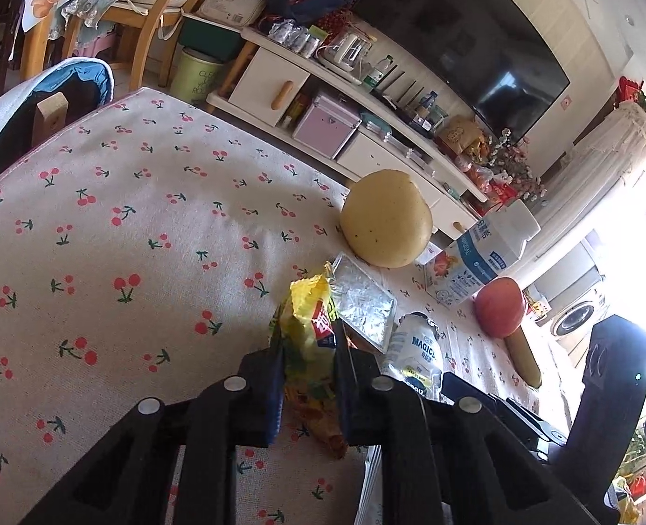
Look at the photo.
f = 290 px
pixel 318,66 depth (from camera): 95 cm
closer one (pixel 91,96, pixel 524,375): Pixel 91,96
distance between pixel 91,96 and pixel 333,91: 107 cm
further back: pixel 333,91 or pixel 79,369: Pixel 333,91
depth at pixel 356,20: 98 cm
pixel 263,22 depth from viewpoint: 85 cm
